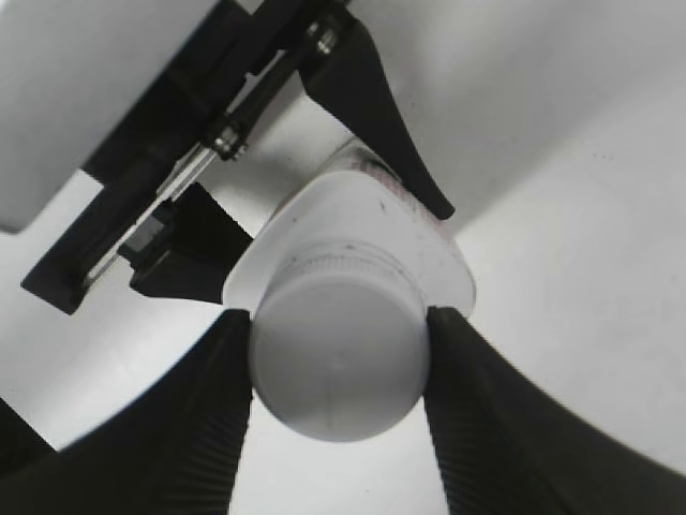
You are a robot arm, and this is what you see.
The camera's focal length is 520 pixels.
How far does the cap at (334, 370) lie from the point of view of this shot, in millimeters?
108

